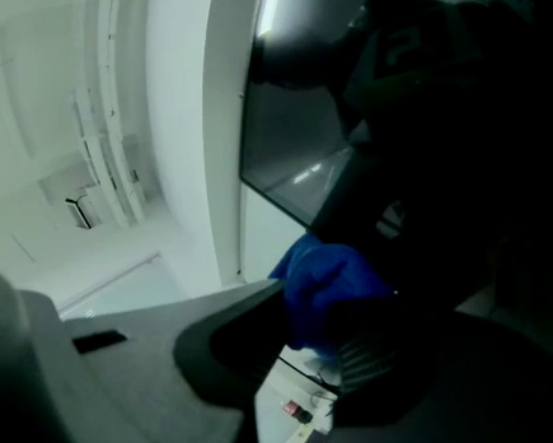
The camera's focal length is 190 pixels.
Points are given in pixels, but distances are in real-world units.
distance between the spot at pixel (162, 238) and the spot at pixel (229, 107) ... 147.0 cm
the spot at pixel (179, 161) z distance from camera ... 94.7 cm
the spot at pixel (162, 238) z distance from camera ... 167.6 cm
depth at the spot at pixel (229, 107) ... 61.8 cm
measured depth of the spot at pixel (146, 93) ... 110.2 cm
the spot at pixel (176, 29) to the spot at pixel (209, 57) dist ... 32.6 cm
the spot at pixel (204, 145) depth ... 66.0 cm
Euclidean the spot at pixel (179, 161)–the spot at pixel (204, 145) ... 37.7 cm
